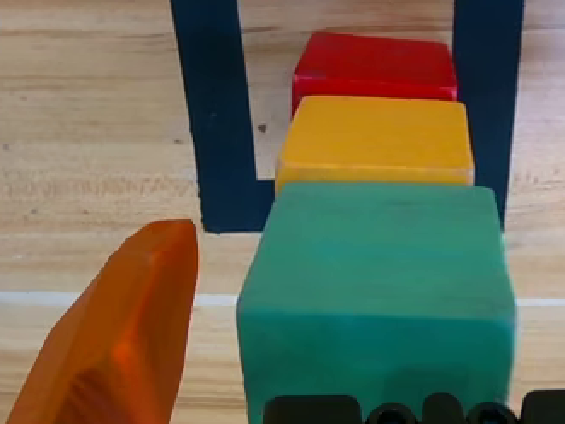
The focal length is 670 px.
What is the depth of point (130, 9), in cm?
19.7
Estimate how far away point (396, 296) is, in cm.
10.9
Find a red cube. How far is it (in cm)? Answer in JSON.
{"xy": [340, 64], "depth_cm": 17.6}
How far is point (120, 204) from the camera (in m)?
0.229
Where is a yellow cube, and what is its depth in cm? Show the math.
Position in the image: (343, 137)
Edges: (284, 144), (468, 136)
Apparent size = √((468 − 284)² + (144 − 136)²) = 184 px
True size ≈ 4.0 cm
Distance = focal length × true size / apparent size = 670 × 4.0 / 184 = 14.6 cm
